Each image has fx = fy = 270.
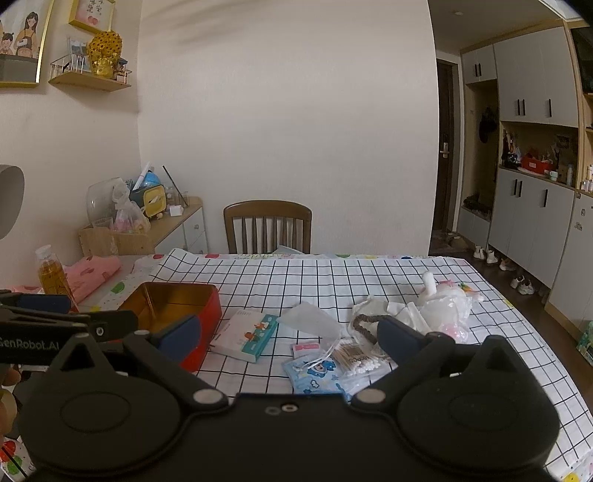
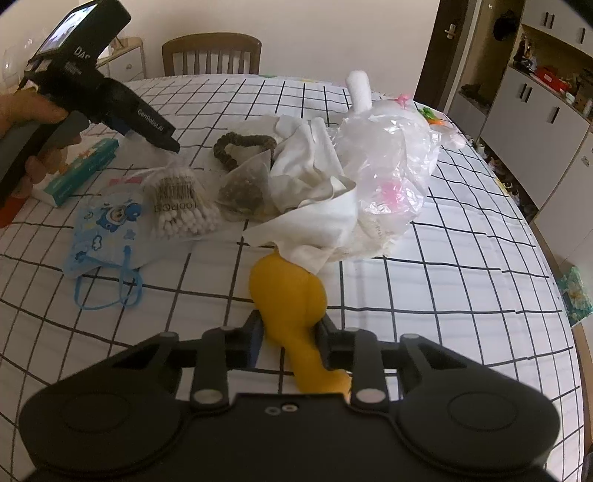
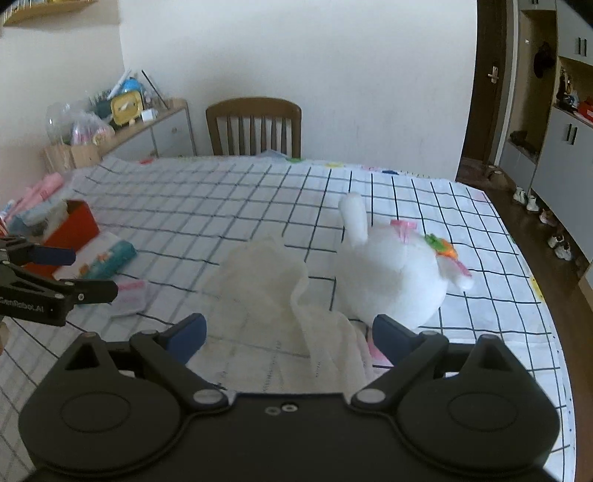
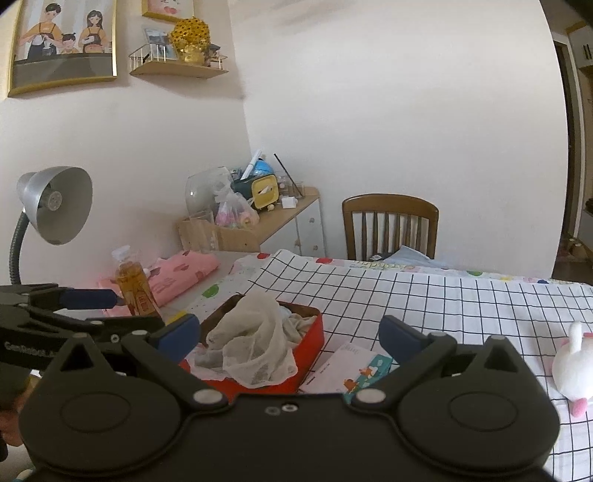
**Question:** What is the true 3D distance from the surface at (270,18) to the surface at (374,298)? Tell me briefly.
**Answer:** approx 138.4 centimeters

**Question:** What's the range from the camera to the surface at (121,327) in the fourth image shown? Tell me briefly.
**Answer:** I'd say 14.2 centimeters.

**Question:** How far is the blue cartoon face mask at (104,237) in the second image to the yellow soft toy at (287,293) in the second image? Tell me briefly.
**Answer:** 16.5 centimeters

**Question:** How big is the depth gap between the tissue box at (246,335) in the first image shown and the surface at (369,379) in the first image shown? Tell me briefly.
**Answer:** I'd say 7.4 centimeters.

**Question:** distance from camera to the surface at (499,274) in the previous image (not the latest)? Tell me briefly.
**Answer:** The surface at (499,274) in the previous image (not the latest) sits about 28.1 centimeters away.

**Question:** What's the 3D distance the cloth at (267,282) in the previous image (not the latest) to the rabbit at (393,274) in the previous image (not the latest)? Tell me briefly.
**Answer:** I get 11.6 centimeters.

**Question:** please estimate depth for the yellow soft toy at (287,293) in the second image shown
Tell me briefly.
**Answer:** It's 13.5 centimeters away.

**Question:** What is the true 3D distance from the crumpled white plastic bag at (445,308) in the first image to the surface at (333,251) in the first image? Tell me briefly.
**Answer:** They're about 110.7 centimeters apart.

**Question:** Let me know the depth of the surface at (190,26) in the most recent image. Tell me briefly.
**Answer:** I'd estimate 72.7 centimeters.

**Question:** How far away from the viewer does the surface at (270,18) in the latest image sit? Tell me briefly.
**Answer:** About 101.2 centimeters from the camera.

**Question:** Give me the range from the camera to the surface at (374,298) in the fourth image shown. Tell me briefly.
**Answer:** 53.5 centimeters, roughly.

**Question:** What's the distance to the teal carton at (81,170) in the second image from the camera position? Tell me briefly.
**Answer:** I'd say 23.5 centimeters.

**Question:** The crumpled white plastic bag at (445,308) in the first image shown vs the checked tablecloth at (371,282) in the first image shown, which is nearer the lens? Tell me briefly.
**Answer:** Going with the crumpled white plastic bag.

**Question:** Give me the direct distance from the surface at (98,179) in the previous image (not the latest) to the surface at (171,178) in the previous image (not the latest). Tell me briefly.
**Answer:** ~23.5 centimeters

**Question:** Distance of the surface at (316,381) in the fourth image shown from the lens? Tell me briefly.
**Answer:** Maybe 34.5 centimeters.

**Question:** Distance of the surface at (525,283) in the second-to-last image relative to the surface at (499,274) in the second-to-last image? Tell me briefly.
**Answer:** I'd say 4.6 centimeters.

